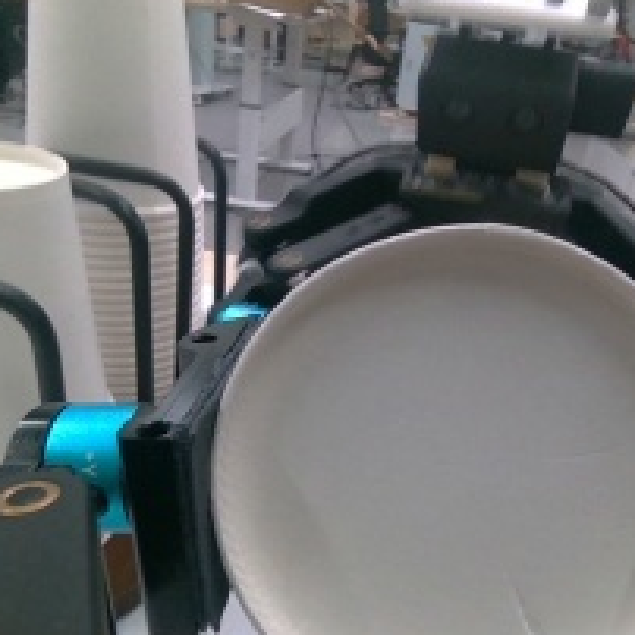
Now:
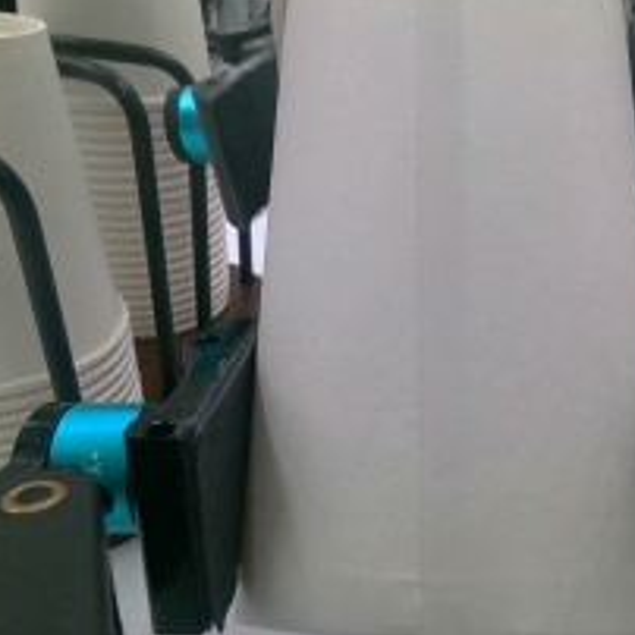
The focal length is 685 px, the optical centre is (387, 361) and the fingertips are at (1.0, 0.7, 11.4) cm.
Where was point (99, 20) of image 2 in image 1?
[102, 140]
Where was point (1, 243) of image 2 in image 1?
[20, 364]
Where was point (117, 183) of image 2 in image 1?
[113, 283]
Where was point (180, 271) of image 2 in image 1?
[163, 361]
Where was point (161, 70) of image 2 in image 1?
[159, 189]
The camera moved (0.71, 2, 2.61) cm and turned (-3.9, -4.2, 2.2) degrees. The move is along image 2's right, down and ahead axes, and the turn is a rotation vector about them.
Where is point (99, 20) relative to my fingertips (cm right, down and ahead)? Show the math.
Same point in image 1: (102, 140)
Lens distortion: small
Without the rotation = (102, 140) rotated by (3.9, 4.2, -2.2) degrees = (144, 105)
Parallax in y = 105 − 20 = 85 px
Pixels from centre = 105 − 361 = -256 px
Depth = (focal length × move down − pixels from centre × move ahead) / parallax = (685 × 2 − (-256) × 2.61) / 85 = (1370 − (-668.16)) / 85 = 2038.16 / 85 = 24.0 cm
Right of the camera ≈ -10.2 cm
Down from the camera ≈ -12.1 cm
Offset = (right, down, depth) − fingertips = (-10.2, -12.1, 24.0) − (1.0, 0.7, 11.4) = (-11.2, -12.8, 12.6) cm
Would closing now pinch that exact spot? no
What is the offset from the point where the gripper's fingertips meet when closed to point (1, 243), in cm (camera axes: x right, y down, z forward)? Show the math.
Same point in image 1: (20, 364)
Lens distortion: small
Without the rotation = (20, 364) rotated by (3.9, 4.2, -2.2) degrees = (81, 331)
Parallax in y = 331 − 243 = 88 px
Pixels from centre = 331 − 361 = -30 px
Depth = (focal length × move down − pixels from centre × move ahead) / parallax = (685 × 2 − (-30) × 2.61) / 88 = (1370 − (-78.3)) / 88 = 1448.3 / 88 = 16.5 cm
Right of the camera = (x − centre x) × depth / focal length = (1 − 387) × 16.5 / 685 = -9.3 cm
Down from the camera = (y − centre y) × depth / focal length = (243 − 361) × 16.5 / 685 = -2.8 cm
Offset = (right, down, depth) − fingertips = (-9.3, -2.8, 16.5) − (1.0, 0.7, 11.4) = (-10.3, -3.5, 5.1) cm
Would closing now pinch that exact spot? no
